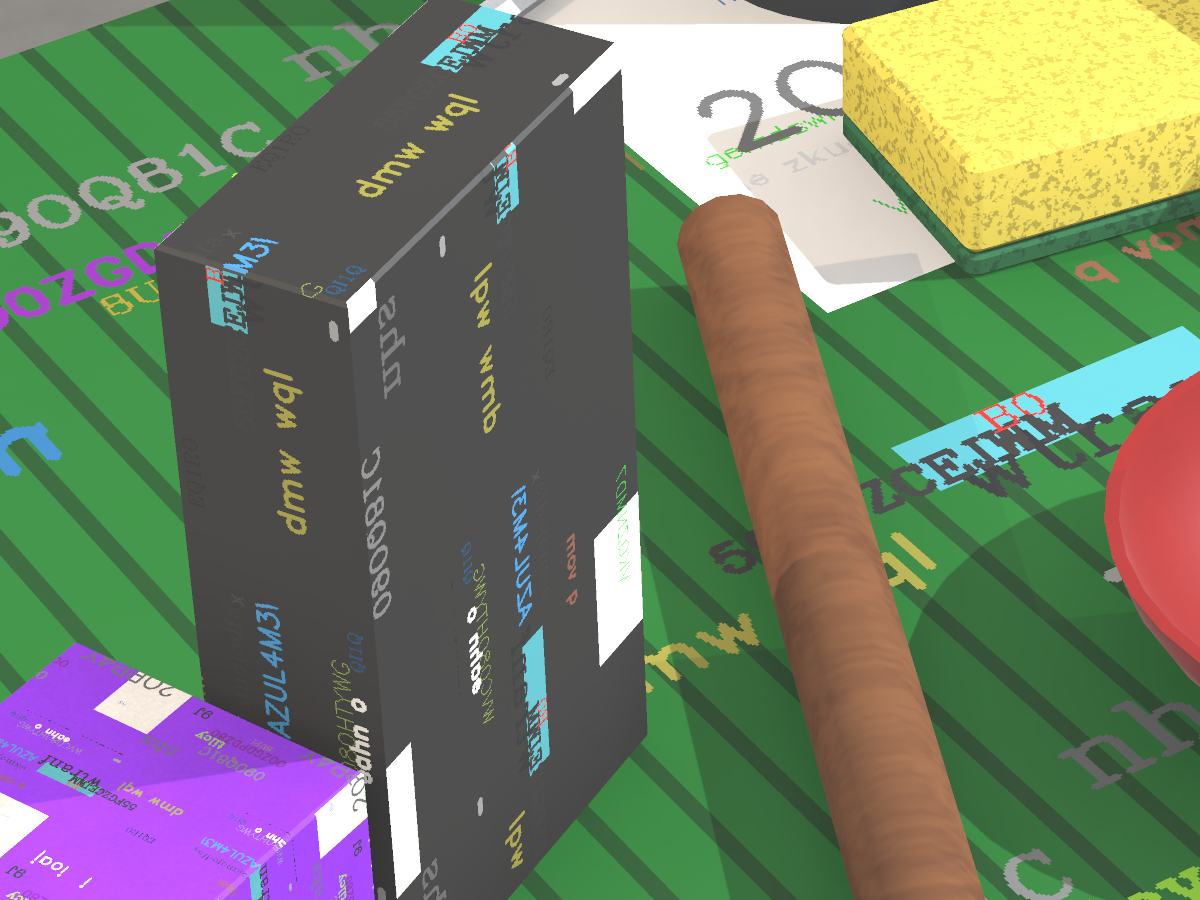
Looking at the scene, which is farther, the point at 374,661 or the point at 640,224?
the point at 640,224

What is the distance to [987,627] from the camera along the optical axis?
1016mm

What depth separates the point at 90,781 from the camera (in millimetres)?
880

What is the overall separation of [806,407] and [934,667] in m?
0.069

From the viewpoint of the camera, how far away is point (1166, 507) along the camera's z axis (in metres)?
1.008

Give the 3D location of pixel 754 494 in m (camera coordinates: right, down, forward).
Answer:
(0.033, 0.010, 1.026)

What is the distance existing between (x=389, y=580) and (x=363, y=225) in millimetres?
67

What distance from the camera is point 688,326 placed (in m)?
1.108

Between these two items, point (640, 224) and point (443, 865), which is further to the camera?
point (640, 224)

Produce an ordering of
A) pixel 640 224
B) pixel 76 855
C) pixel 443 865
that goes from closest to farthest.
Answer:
pixel 76 855 → pixel 443 865 → pixel 640 224

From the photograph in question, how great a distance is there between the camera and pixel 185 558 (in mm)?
1045

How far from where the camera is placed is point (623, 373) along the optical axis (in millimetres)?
931

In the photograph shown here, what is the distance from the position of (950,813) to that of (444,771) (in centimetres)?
10.2

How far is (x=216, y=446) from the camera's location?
862 millimetres

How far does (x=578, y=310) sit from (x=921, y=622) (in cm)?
14.8

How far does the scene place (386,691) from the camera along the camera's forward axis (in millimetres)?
879

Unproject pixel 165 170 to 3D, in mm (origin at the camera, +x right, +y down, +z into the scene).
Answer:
(-106, -68, 1168)

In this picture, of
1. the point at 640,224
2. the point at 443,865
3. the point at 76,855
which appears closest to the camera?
the point at 76,855

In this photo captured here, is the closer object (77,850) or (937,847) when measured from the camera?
(77,850)

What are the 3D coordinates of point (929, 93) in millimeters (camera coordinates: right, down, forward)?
(77, -84, 1125)

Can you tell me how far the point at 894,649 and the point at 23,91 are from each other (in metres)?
0.330

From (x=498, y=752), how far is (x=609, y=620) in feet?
0.143

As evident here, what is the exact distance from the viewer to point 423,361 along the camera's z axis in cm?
85.5
